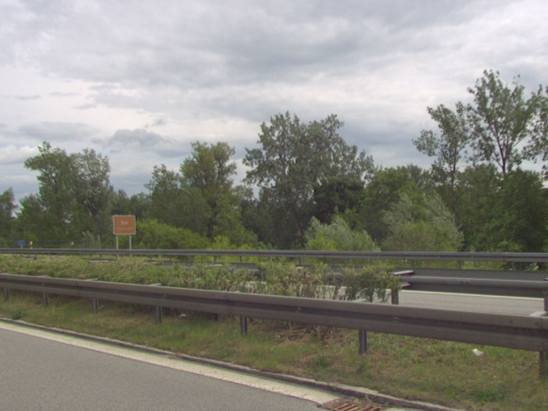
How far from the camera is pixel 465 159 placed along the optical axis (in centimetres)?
5853

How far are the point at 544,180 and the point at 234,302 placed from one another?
1861 inches

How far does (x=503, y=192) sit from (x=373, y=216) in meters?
16.8

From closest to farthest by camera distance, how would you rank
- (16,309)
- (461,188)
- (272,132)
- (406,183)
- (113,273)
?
1. (113,273)
2. (16,309)
3. (406,183)
4. (461,188)
5. (272,132)

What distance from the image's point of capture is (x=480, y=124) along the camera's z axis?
189 feet

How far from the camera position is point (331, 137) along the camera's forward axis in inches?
2835

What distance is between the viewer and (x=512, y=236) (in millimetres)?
49924

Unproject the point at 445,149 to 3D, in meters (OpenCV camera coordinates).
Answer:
(19.09, -6.02, 64.37)

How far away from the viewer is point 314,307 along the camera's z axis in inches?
256

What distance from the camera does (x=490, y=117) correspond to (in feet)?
181

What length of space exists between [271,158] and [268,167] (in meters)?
2.13

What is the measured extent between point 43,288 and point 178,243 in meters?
28.7

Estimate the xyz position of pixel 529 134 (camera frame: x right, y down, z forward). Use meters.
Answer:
(22.77, -6.09, 51.43)

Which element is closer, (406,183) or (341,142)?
(406,183)

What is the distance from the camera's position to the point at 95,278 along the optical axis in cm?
1100

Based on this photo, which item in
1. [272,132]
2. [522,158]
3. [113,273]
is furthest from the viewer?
[272,132]

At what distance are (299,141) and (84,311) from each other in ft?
196

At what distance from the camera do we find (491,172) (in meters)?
60.8

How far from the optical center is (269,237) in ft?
237

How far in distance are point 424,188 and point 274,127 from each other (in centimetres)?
1870

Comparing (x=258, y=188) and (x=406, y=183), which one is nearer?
(x=406, y=183)

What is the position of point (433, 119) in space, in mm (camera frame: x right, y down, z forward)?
(17573, -9212, 63954)

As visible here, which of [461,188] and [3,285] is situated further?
[461,188]
